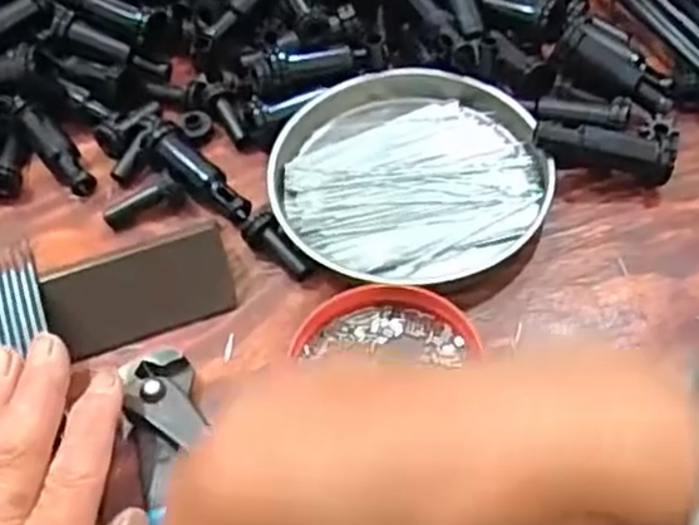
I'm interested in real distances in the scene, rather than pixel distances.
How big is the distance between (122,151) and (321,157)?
4.10 inches

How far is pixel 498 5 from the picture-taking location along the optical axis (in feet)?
1.532

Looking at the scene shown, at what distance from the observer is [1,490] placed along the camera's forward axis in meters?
0.288

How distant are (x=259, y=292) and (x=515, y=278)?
0.118 metres

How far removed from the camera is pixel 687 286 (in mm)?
376

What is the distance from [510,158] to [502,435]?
249 mm

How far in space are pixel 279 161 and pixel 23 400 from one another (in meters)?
0.171

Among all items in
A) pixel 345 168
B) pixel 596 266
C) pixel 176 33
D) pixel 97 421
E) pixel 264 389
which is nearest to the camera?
pixel 264 389

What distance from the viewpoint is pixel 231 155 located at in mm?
442

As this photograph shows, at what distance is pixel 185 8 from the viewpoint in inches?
18.96

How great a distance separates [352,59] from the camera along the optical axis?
0.443 meters

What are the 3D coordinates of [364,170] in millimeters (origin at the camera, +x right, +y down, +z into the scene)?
(8, -47, 422)

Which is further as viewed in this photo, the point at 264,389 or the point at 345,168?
the point at 345,168

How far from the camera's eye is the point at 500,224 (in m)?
0.395

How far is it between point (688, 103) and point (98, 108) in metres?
0.314

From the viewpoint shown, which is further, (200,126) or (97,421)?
(200,126)

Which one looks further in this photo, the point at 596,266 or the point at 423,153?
the point at 423,153

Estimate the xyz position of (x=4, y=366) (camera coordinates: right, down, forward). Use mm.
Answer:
(-134, 40, 329)

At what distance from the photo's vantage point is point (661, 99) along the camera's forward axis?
42.6 centimetres

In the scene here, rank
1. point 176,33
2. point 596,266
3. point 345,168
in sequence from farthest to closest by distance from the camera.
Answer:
point 176,33
point 345,168
point 596,266

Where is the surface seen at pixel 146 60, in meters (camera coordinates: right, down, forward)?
(-0.115, -0.114, 0.475)

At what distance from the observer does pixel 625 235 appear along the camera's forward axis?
39.4 centimetres

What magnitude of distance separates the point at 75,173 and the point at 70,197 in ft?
0.049
